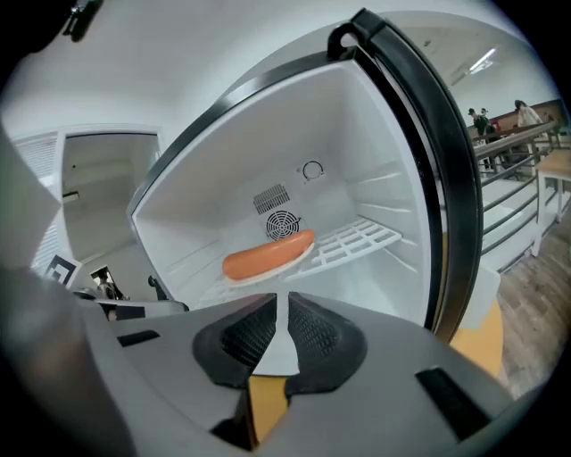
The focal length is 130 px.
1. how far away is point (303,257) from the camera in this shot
20.5 cm
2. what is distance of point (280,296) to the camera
37.0 cm
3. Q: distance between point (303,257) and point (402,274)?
15.8 cm
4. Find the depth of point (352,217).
29.9 cm
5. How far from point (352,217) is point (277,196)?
18.9 cm
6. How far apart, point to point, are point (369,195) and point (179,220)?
37.1 cm
